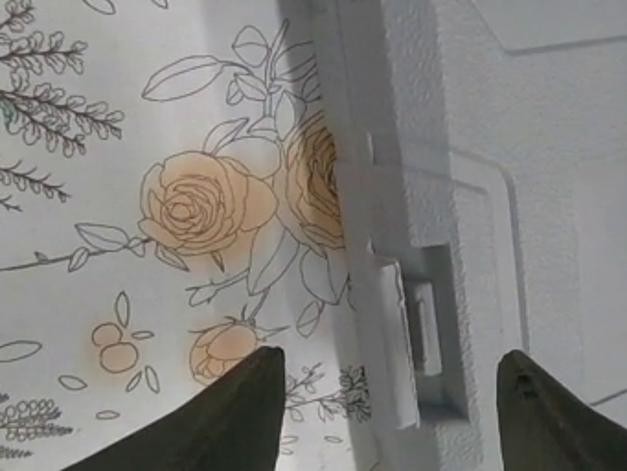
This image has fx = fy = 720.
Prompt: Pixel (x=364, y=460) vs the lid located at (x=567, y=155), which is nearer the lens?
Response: the lid located at (x=567, y=155)

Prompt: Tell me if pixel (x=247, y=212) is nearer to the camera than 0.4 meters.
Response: yes

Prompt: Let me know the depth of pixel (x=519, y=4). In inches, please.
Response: 6.1 inches

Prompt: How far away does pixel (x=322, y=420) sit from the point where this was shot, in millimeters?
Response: 205 millimeters

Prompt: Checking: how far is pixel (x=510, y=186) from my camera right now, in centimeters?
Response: 16.0 centimeters

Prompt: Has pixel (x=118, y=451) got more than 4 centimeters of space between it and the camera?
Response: yes

